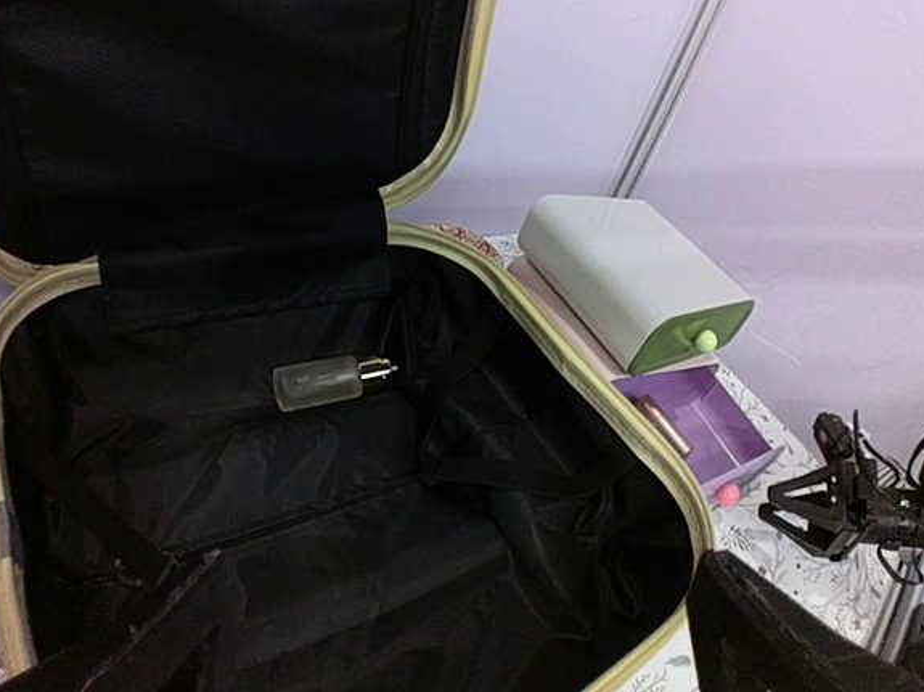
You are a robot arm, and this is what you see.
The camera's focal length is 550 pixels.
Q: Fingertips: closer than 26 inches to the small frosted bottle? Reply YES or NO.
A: YES
